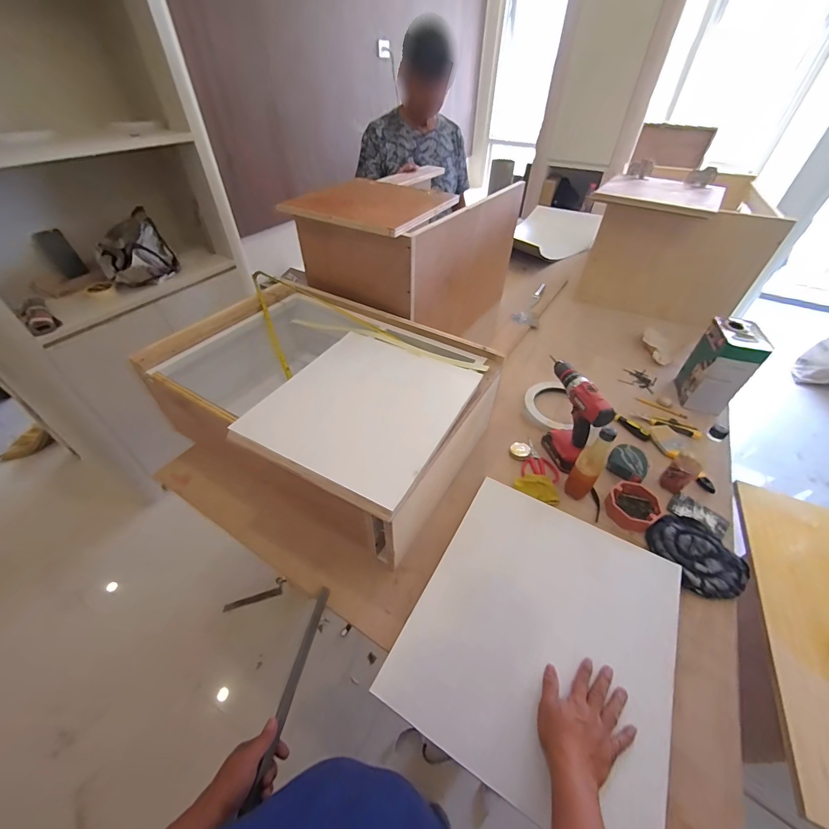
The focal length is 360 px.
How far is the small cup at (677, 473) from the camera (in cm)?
83.6
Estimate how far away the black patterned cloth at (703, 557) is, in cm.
73.4
